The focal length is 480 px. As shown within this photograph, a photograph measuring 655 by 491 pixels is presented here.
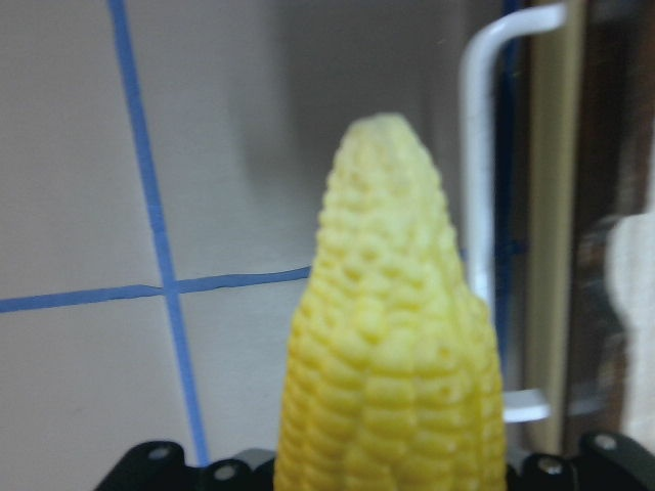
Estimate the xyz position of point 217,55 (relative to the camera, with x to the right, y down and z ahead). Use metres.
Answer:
(-0.076, -0.122, 0.308)

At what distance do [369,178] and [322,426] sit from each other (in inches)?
2.18

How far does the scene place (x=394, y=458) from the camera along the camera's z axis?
0.329 ft

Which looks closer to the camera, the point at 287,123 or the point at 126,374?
the point at 287,123

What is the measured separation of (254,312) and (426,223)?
0.923ft

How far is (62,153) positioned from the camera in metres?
0.32

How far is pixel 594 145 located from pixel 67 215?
12.77 inches

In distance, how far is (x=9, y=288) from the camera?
348 millimetres

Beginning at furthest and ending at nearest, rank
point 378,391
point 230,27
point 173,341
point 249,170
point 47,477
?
point 47,477 > point 173,341 > point 249,170 > point 230,27 > point 378,391

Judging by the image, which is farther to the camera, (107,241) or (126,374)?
(126,374)

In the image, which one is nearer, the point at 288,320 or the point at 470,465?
the point at 470,465

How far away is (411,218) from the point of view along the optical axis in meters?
0.11

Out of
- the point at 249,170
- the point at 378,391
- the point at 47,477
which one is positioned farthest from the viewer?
the point at 47,477

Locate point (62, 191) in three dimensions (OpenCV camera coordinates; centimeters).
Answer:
(-18.8, -3.7, 32.8)

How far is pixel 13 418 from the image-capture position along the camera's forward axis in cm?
38.8

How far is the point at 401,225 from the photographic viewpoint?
0.11 m

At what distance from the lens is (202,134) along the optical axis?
1.062 ft

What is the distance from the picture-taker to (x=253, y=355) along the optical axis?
1.260 ft

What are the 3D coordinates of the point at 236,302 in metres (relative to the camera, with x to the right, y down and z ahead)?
(-0.076, 0.044, 0.367)

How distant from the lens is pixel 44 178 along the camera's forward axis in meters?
0.32

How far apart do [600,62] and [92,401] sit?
412mm

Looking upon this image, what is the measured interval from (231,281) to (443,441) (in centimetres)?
27.8

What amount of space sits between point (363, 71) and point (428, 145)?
0.07m
